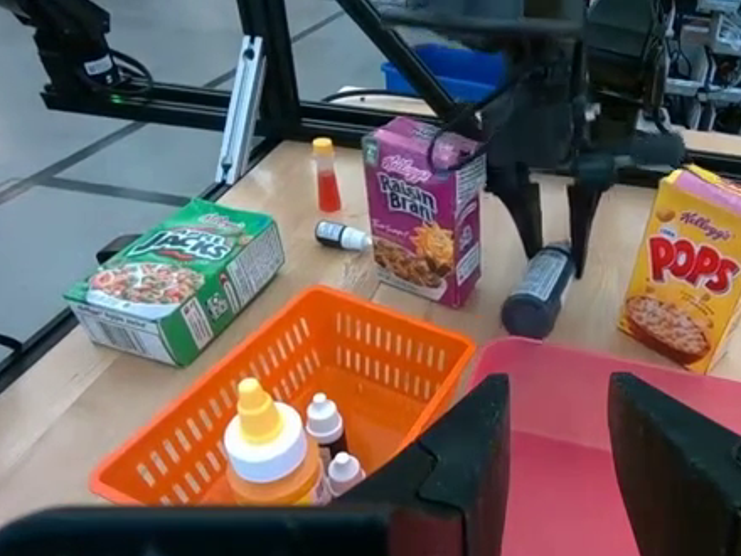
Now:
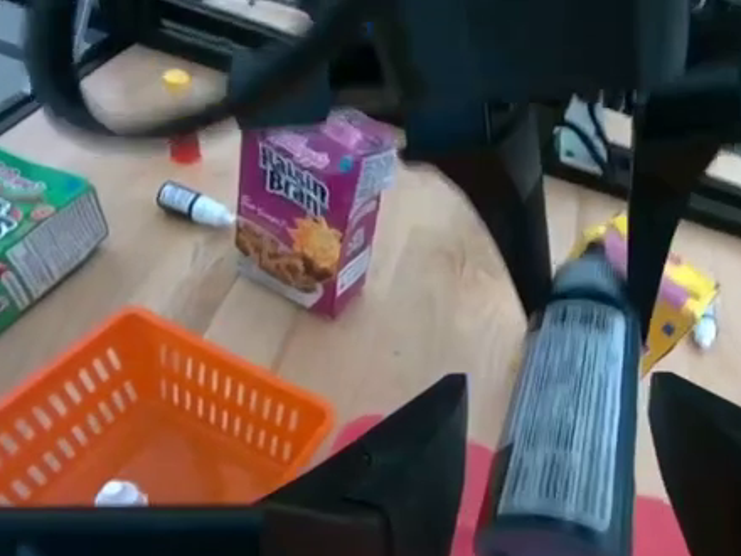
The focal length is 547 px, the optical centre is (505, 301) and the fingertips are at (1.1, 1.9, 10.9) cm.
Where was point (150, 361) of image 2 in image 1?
[329, 330]
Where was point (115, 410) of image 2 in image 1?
[306, 372]
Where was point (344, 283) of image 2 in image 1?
[462, 275]
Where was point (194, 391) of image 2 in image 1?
[362, 351]
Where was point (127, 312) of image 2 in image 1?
[312, 289]
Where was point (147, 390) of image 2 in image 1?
[326, 357]
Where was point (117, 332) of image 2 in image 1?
[306, 304]
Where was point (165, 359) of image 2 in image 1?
[340, 326]
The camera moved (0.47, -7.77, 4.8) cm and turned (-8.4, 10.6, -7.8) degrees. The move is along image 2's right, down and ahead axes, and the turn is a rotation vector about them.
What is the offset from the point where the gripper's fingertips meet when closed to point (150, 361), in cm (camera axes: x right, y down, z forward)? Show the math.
Same point in image 1: (329, 330)
Lens distortion: small
With the camera's turn undone = (329, 330) rotated by (8.4, -10.6, 7.8) degrees = (210, 215)
Parallax in y = 215 - 361 = -146 px
Pixels from centre = 215 - 301 = -86 px
Depth = (focal length * move down - pixels from centre * move ahead) / parallax = (547 * (-7.77) - (-86) * 4.8) / (-146) = (-4250.19 - (-412.8)) / (-146) = -3837.39 / (-146) = 26.3 cm
Right of the camera = (x - centre x) * depth / focal length = (150 - 505) * 26.3 / 547 = -17.1 cm
Down from the camera = (y - centre y) * depth / focal length = (361 - 301) * 26.3 / 547 = 2.9 cm
Offset = (right, down, depth) - fingertips = (-17.1, 2.9, 26.3) - (1.1, 1.9, 10.9) = (-18.2, 1.0, 15.4) cm
Between the fingers? no
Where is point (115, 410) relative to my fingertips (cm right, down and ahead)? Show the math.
Same point in image 1: (306, 372)
Lens distortion: small
With the camera's turn undone = (306, 372) rotated by (8.4, -10.6, 7.8) degrees = (180, 257)
Parallax in y = 257 - 410 = -153 px
Pixels from centre = 257 - 301 = -44 px
Depth = (focal length * move down - pixels from centre * move ahead) / parallax = (547 * (-7.77) - (-44) * 4.8) / (-153) = (-4250.19 - (-211.2)) / (-153) = -4038.99 / (-153) = 26.4 cm
Right of the camera ≈ -19.1 cm
Down from the camera ≈ 5.3 cm
Offset = (right, down, depth) - fingertips = (-19.1, 5.3, 26.4) - (1.1, 1.9, 10.9) = (-20.2, 3.4, 15.5) cm
Between the fingers? no
